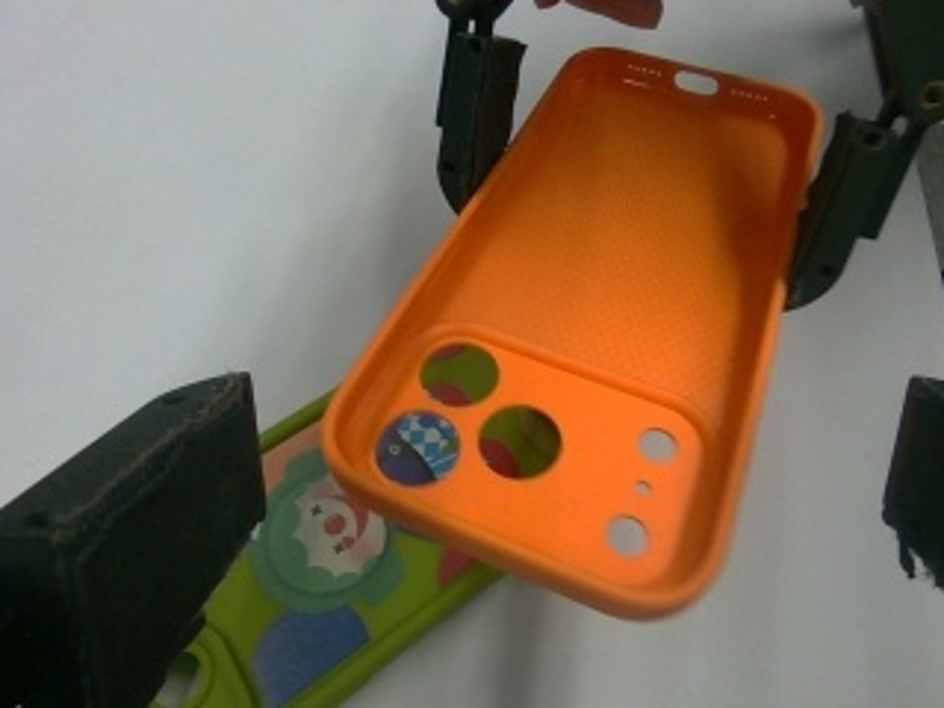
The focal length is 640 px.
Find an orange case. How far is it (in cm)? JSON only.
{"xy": [600, 296], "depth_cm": 15.1}
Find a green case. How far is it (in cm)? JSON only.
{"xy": [337, 591], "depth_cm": 17.1}
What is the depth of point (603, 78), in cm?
19.1
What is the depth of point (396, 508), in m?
0.118
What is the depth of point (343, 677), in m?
0.161
